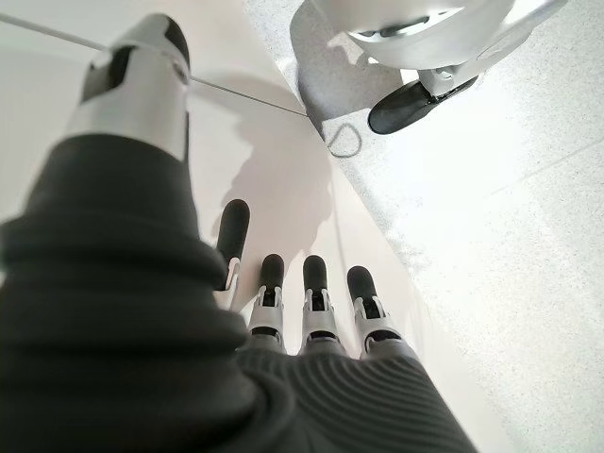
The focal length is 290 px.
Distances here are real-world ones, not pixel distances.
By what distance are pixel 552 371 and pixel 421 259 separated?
30.4 cm

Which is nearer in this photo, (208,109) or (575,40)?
(208,109)

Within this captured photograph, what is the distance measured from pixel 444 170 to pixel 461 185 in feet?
0.14

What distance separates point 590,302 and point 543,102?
1.163 feet

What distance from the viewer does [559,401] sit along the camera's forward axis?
1.875 ft

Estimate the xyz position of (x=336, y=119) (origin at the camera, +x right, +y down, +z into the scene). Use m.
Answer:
(0.115, -0.187, 0.619)

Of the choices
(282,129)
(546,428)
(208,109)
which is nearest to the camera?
(208,109)

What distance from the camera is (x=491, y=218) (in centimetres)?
55.0

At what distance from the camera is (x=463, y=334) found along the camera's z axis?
60.4 centimetres

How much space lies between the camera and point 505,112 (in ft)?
1.68

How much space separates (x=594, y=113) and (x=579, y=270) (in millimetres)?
260

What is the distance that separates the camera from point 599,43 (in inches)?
18.10

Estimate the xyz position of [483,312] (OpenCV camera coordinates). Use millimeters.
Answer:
(390, 200, 585)

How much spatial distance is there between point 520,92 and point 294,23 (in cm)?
43.9

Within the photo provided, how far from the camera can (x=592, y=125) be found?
480 millimetres

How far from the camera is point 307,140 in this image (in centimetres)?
48.5

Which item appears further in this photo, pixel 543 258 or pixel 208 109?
pixel 543 258

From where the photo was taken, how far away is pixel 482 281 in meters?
0.57

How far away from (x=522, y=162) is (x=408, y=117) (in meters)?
0.20

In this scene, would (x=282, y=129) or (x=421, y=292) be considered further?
(x=421, y=292)

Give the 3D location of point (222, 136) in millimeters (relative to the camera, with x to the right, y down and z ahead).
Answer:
(-55, -68, 277)

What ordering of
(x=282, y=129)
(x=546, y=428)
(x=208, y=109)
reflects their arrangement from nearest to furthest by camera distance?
(x=208, y=109)
(x=282, y=129)
(x=546, y=428)

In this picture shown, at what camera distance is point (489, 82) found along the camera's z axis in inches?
20.25
